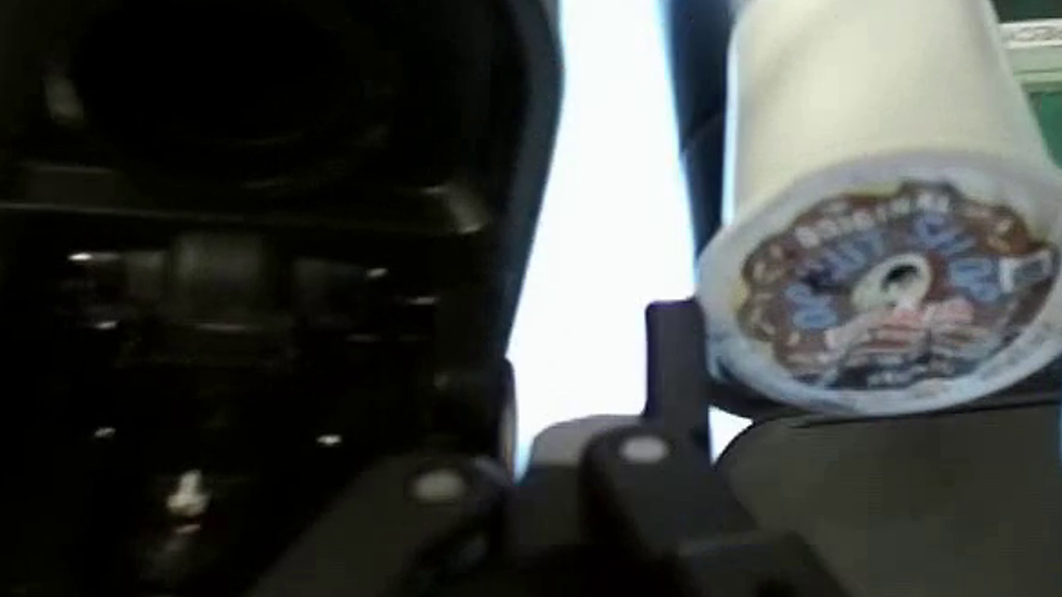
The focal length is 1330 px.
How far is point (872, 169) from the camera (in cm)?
14.3
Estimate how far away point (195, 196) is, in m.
0.249
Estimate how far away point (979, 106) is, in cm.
15.0
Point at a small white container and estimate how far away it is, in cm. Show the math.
Position in the image: (914, 254)
Edges: (699, 283), (1028, 106)
Apparent size = sqrt((1028 - 699)^2 + (283 - 106)^2) = 374 px
Real size: about 4.3 cm
Distance = focal length * real size / apparent size = 1330 * 4.3 / 374 = 15.3 cm
